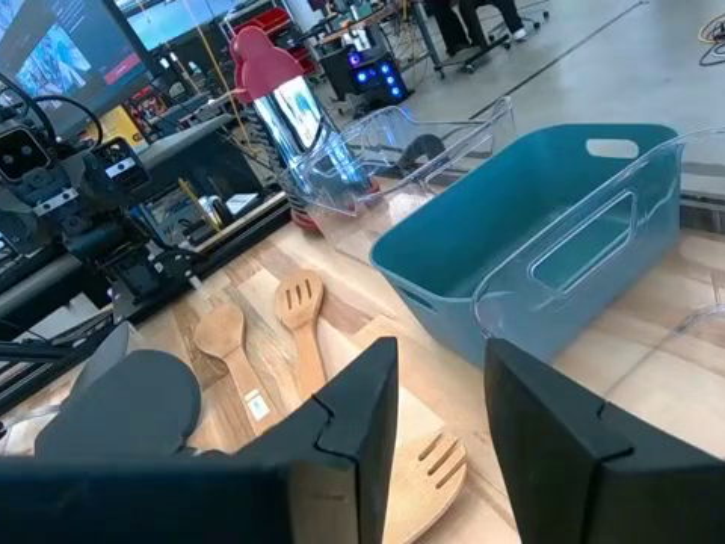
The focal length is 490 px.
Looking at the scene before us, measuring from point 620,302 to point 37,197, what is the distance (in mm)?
557

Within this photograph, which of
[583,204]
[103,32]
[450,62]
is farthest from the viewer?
[450,62]

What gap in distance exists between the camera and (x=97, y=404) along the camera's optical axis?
17.19 inches

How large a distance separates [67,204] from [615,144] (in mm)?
536

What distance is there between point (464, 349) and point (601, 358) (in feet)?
0.281

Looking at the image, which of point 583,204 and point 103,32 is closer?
point 583,204

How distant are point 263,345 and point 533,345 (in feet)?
0.960

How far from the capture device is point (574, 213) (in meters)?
0.261

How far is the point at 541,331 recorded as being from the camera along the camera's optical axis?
11.35 inches

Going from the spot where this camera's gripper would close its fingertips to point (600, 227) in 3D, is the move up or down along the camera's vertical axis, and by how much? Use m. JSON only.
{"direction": "up", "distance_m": 0.056}

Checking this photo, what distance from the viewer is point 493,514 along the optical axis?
247mm

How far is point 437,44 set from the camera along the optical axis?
17.172 feet

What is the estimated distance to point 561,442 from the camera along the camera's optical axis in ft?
0.206

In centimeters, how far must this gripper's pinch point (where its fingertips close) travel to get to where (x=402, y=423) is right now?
23.5

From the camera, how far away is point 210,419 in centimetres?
43.5

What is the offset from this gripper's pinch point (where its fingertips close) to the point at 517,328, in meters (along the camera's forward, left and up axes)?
(0.168, -0.071, -0.013)

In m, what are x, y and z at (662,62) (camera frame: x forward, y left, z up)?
(2.908, -1.865, 1.303)

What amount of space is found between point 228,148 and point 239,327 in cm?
78.4

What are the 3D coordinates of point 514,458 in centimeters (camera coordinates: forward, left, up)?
(8.0, -2.6, -3.1)

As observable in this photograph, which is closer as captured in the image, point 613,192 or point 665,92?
point 613,192

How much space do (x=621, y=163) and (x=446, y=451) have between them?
0.841 feet

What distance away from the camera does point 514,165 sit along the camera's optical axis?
16.42 inches

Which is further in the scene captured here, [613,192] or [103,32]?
[103,32]

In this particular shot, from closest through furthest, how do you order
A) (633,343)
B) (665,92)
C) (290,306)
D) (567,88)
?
(633,343)
(290,306)
(665,92)
(567,88)

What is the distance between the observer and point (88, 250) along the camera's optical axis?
66.0 cm

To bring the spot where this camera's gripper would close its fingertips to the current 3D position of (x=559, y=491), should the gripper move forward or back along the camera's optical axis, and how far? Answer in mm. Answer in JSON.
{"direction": "back", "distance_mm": 44}

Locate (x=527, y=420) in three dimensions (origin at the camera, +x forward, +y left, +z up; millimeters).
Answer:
(74, -26, -23)
